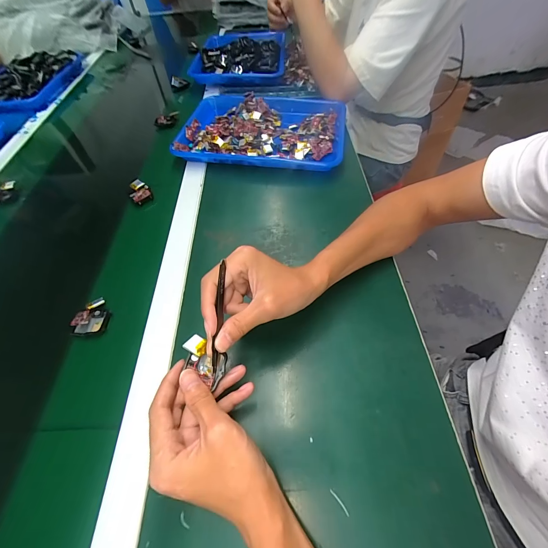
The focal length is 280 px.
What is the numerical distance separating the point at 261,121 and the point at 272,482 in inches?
24.32

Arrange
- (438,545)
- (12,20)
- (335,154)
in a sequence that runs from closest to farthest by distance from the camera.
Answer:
1. (438,545)
2. (335,154)
3. (12,20)

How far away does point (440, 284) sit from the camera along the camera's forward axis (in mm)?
1206

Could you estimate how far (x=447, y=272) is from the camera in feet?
4.019

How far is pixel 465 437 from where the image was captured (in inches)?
16.10

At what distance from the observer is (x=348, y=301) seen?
36.9 cm

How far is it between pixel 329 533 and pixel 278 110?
72.2 centimetres

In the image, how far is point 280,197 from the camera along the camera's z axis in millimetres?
498

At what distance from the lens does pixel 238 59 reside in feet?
2.421

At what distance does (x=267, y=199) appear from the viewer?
0.498 m

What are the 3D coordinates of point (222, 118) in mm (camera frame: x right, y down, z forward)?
(-110, -336, 610)

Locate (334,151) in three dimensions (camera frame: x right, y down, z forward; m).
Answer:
(0.116, -0.235, 0.542)

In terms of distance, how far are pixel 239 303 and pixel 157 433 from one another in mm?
133

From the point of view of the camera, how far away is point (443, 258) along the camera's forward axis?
122.8cm

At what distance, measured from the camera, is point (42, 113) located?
2.382ft

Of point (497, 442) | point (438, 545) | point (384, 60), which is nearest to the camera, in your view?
point (438, 545)

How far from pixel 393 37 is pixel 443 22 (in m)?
0.116

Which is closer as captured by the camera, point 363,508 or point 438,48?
point 363,508

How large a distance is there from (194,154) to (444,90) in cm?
116.3

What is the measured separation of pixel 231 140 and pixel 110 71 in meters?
0.836

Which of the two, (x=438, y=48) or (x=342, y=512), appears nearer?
(x=342, y=512)

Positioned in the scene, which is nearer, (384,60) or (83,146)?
(384,60)

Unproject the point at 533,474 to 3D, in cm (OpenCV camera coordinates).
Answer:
(24.5, 19.0, 26.6)
